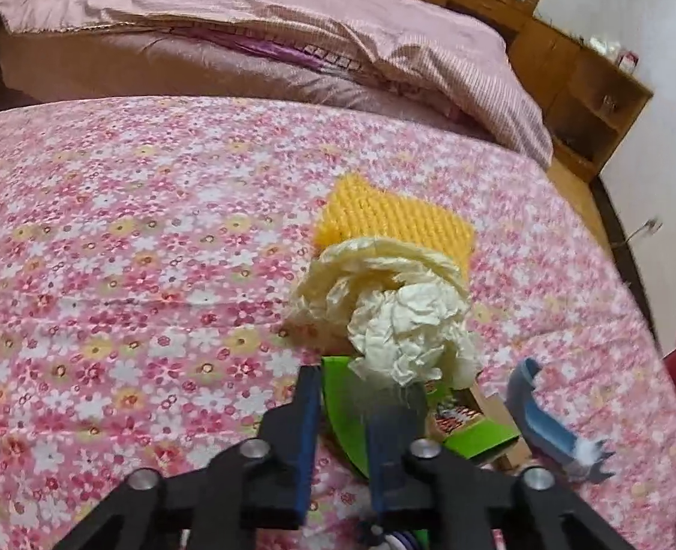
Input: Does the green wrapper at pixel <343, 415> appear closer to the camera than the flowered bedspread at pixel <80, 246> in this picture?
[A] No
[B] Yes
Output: B
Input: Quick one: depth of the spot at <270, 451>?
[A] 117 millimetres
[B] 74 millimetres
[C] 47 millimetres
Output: B
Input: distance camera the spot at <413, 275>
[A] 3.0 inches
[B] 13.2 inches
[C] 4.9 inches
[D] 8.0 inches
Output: C
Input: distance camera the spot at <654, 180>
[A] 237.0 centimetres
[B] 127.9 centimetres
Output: B
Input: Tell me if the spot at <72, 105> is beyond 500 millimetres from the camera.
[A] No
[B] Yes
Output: A
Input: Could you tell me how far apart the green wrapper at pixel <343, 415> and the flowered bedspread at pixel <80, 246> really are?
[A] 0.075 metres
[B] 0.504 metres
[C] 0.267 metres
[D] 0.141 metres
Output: D
